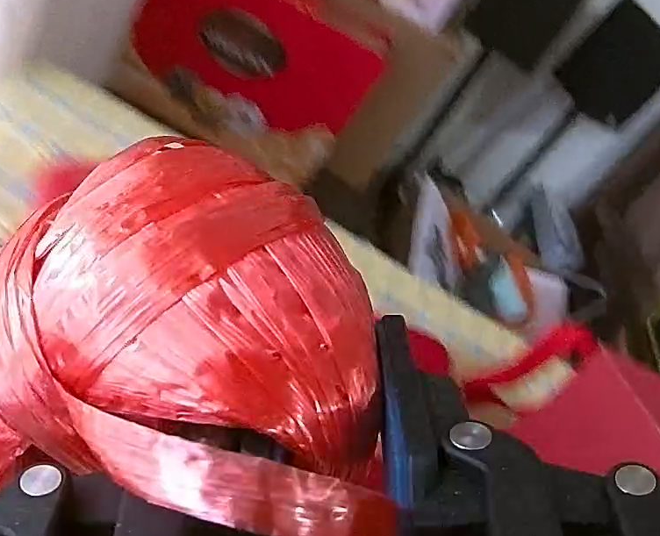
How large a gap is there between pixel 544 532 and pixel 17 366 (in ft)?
0.291

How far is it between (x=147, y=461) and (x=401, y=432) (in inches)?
1.60

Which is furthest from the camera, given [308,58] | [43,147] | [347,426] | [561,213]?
[561,213]

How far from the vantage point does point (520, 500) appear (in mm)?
69

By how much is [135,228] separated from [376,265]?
331 millimetres

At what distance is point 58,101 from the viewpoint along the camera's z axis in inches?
13.38

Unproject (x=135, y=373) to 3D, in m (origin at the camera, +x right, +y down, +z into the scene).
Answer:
(-0.030, 0.017, 0.081)

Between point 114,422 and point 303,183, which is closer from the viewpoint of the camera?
point 114,422

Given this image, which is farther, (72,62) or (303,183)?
(303,183)

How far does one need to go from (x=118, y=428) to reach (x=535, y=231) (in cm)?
107.5

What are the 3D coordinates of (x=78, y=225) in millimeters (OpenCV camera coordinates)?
(-47, -7, 93)

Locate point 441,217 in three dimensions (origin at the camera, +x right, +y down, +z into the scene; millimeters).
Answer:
(166, -74, 796)

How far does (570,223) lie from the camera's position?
105.1 centimetres

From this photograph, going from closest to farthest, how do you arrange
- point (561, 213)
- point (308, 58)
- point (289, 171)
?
point (308, 58) < point (289, 171) < point (561, 213)

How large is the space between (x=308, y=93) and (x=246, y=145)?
0.111 meters

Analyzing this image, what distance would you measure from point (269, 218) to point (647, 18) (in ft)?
3.046

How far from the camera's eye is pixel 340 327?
0.317 ft

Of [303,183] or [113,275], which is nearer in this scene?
[113,275]

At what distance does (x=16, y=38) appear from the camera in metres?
0.327

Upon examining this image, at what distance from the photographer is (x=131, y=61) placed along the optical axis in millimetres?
607

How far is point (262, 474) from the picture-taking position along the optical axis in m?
0.073

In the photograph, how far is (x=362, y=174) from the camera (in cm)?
79.2

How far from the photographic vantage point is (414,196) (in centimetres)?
79.0
